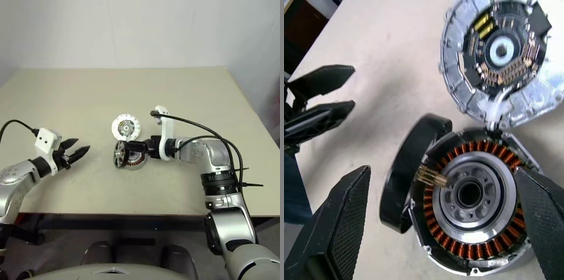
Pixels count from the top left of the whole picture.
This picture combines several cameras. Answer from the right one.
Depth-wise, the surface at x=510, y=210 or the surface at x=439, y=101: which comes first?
the surface at x=510, y=210
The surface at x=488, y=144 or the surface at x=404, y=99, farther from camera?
the surface at x=404, y=99
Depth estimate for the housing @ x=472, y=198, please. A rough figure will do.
14cm
